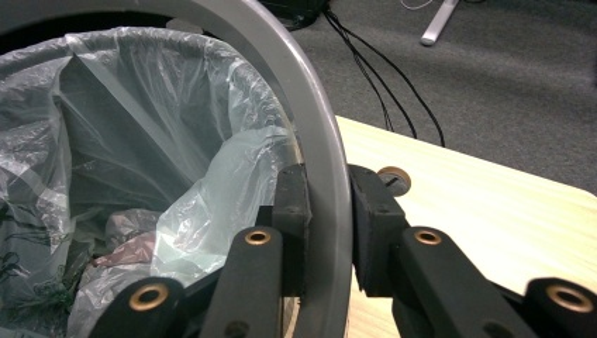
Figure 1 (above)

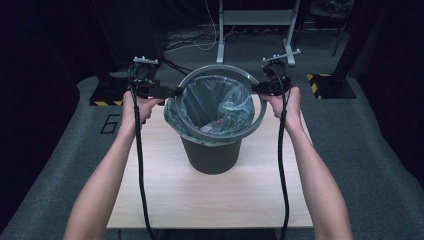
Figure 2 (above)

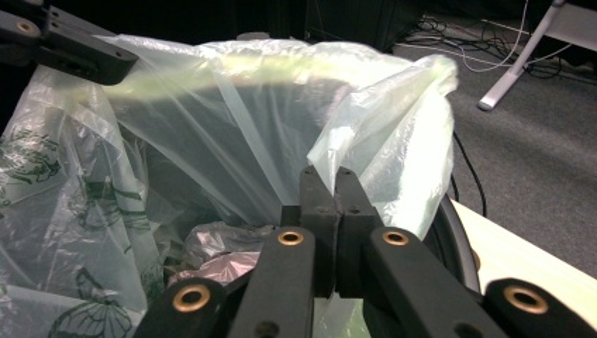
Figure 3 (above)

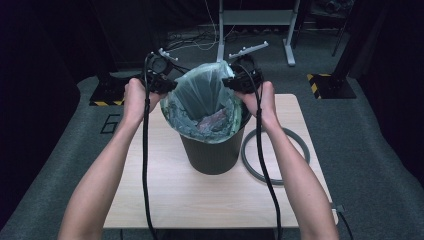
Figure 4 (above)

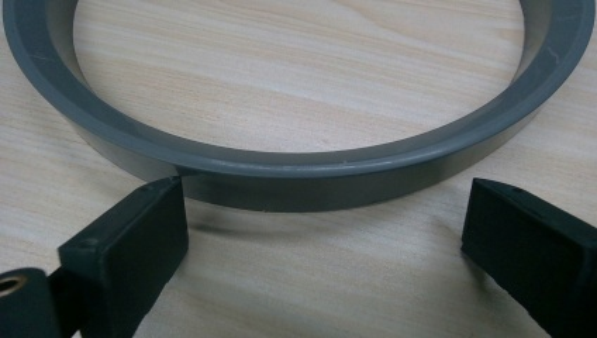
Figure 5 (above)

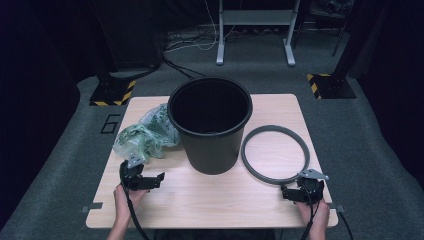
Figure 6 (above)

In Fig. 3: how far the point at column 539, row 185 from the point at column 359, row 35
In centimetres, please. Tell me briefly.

Around 110.6 centimetres.

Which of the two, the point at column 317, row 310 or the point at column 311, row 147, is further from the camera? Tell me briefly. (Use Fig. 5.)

The farther one is the point at column 311, row 147.

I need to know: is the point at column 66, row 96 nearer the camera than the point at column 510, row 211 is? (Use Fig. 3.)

yes

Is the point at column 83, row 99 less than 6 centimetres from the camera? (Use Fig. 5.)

no

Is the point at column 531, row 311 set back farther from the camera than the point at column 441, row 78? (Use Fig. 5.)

no

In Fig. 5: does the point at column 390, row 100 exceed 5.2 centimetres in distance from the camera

yes

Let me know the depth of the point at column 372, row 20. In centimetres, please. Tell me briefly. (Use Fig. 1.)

About 169.7 centimetres from the camera.

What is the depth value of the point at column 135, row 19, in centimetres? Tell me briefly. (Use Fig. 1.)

20.0 centimetres from the camera.

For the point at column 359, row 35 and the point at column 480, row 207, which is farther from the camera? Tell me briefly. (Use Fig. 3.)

The point at column 359, row 35, I'd say.

